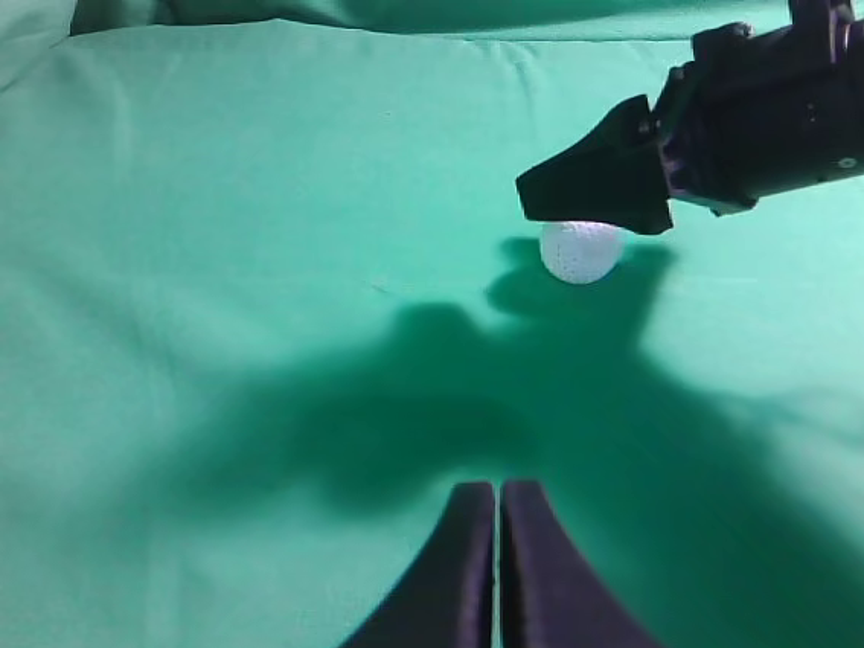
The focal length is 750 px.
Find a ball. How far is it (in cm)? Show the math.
Position in the image: (581, 250)
Opposite edges: (541, 253), (622, 253)
Span in the image = 622 − 541 = 81 px
True span ≈ 4.0 cm
Depth = focal length × true span ÷ span in the image = 750 × 4.0 ÷ 81 = 37.0 cm
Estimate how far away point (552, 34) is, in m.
0.593
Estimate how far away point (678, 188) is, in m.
0.287
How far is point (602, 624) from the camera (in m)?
0.077
